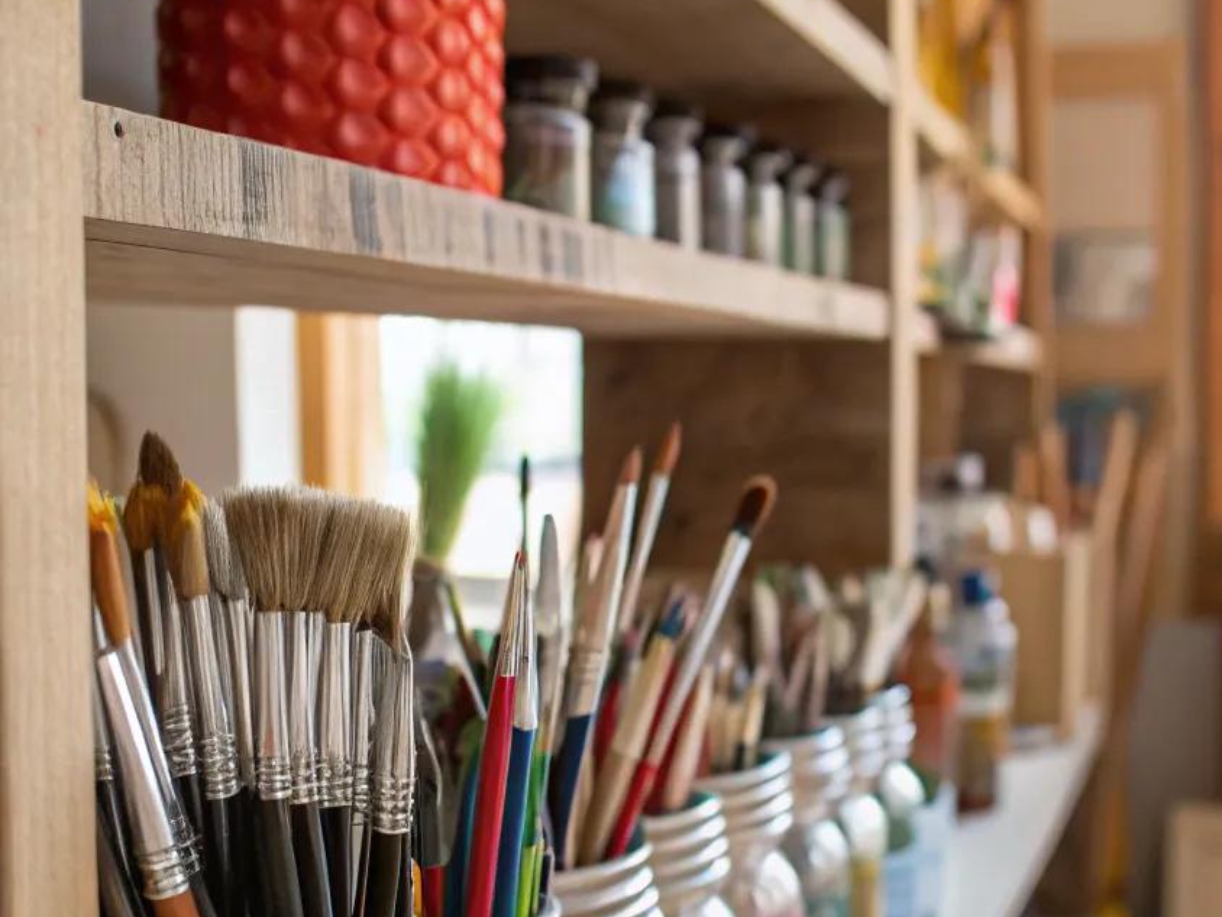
A grasp on the paintbrush near <697, 648> requires a jaw opening of about 7 mm.
The distance between the lens and the paintbrush near <697, 648> is 779 mm.
